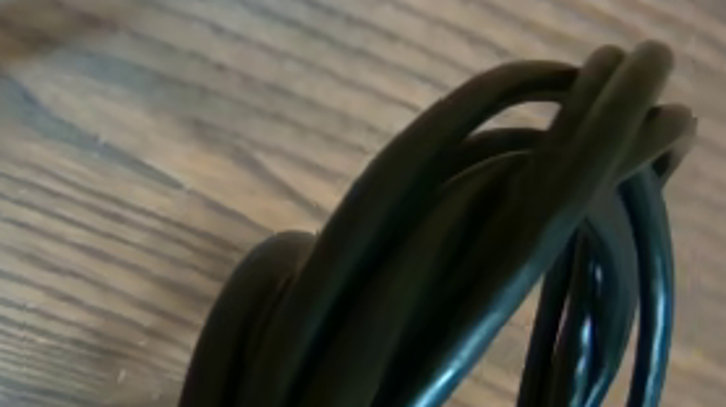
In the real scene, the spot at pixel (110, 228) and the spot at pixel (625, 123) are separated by 125 mm, point to point.
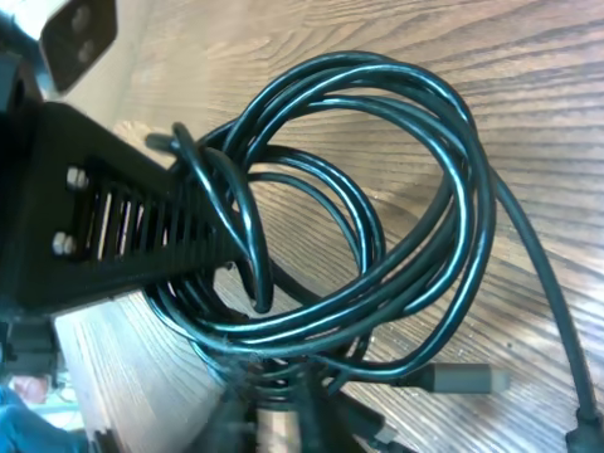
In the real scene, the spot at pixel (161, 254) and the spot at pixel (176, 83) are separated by 499 mm, point to point.
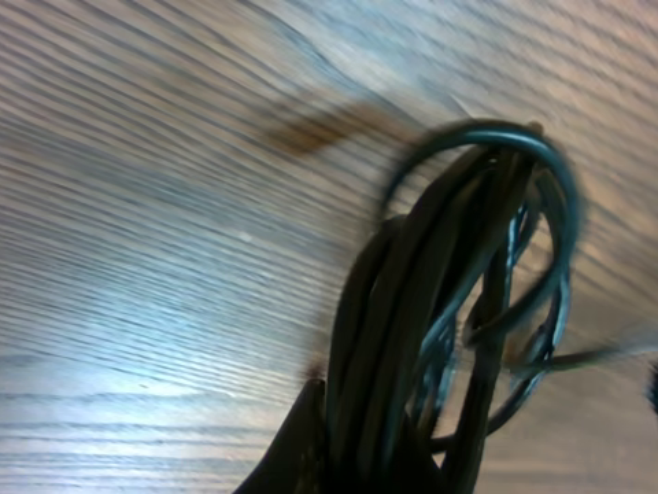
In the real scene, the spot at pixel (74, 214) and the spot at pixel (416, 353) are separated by 146 mm, point to point.
